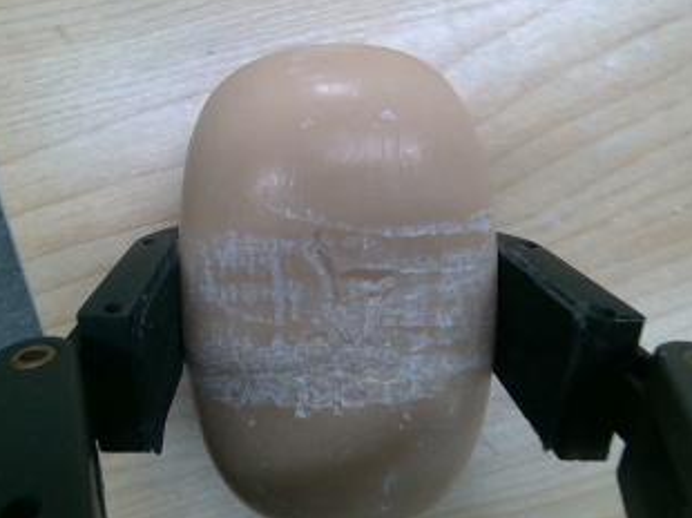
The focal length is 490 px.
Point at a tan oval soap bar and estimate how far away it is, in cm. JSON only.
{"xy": [338, 246], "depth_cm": 6.7}
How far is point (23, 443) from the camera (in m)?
0.05
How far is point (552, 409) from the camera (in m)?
0.07
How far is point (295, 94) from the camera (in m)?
0.07
